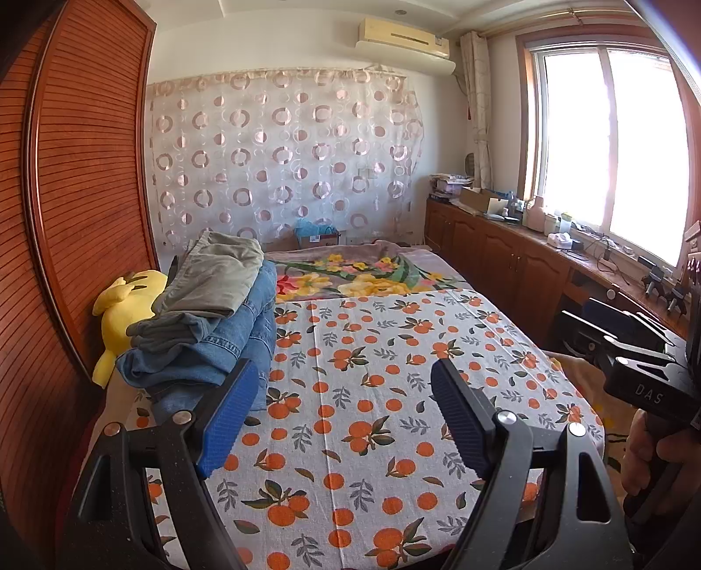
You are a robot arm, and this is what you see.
The straight-line distance between the surface at (503,255) and the surface at (402,204) is 3.4ft.
The straight-line distance between the surface at (476,485) and the surface at (331,288) is 3.2ft.
The straight-line distance between the surface at (462,229) and the surface at (408,189) is 2.0ft.
Checking the surface at (331,288) against the surface at (503,255), the one with less depth is the surface at (331,288).
The camera sees the surface at (462,229) at a depth of 6.2ft.
The range from the camera to the surface at (521,261) is 4.5ft.
